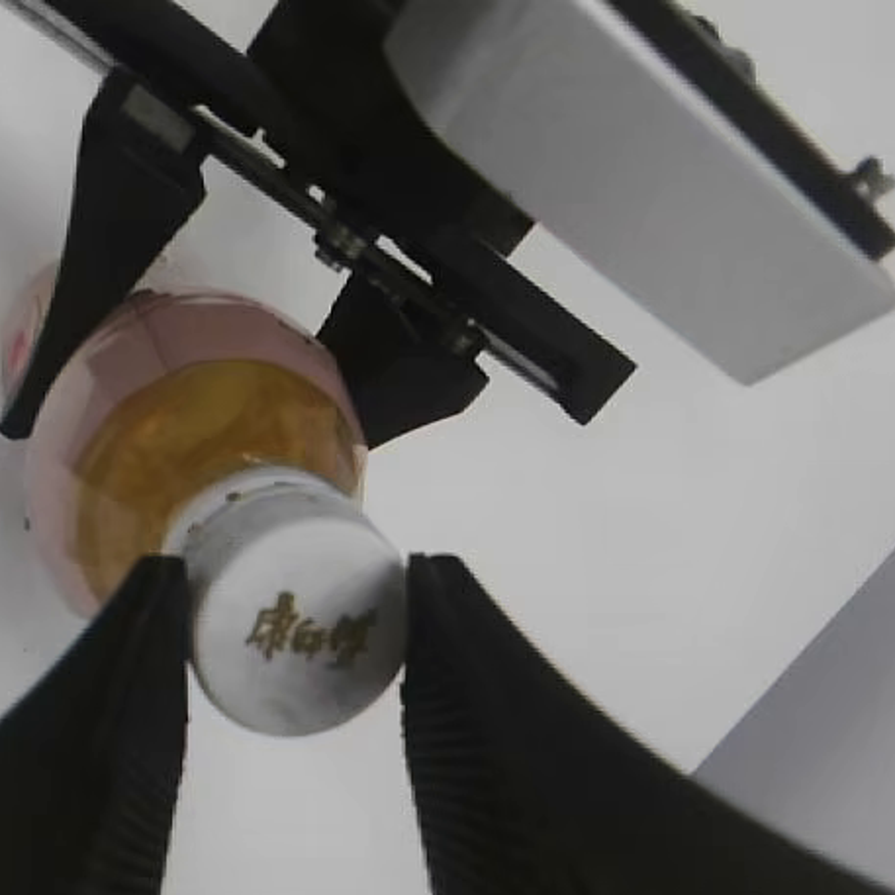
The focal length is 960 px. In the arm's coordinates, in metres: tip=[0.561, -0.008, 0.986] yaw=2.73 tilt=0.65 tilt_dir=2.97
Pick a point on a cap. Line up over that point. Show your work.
Cap: at (296, 631)
Spot straight below the gripper: (300, 636)
Gap right in the image ≈ -0.005 m
Gap up in the image ≈ 0.004 m
Image right, in the arm's axes = (cos(yaw), sin(yaw)) = (cos(2.73), sin(2.73)) = (-0.916, 0.400)
Image up, in the arm's axes = (-sin(yaw), cos(yaw)) = (-0.400, -0.916)
Move = gap right × image right + gap up × image up = -0.005 × (-0.916, 0.400) + 0.004 × (-0.400, -0.916) = (0.003, -0.006) m
New position = tip + move = (0.561, -0.008) + (0.003, -0.006) = (0.564, -0.014) m
Distance to move = √(0.003² + (-0.006)²) = 0.007 m
Lined up already (within 0.02 m)? 0.007 < 0.02, so yes
